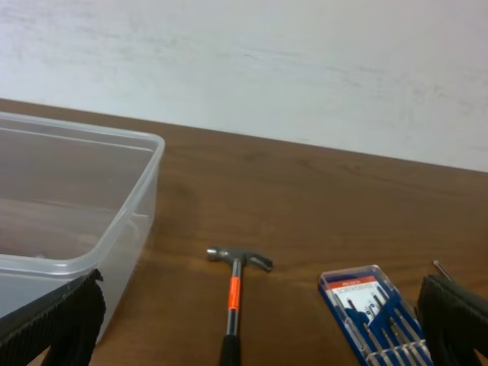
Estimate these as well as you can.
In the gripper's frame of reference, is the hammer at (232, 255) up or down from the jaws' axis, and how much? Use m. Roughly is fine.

down by 0.14

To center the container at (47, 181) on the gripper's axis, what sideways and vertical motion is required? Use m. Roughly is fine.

left by 0.23 / down by 0.08

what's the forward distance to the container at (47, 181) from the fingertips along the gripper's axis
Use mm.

247

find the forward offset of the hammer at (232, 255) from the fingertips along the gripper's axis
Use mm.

206

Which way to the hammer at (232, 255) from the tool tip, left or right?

left

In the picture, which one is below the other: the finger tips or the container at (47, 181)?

the finger tips

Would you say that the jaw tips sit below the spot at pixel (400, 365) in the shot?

no

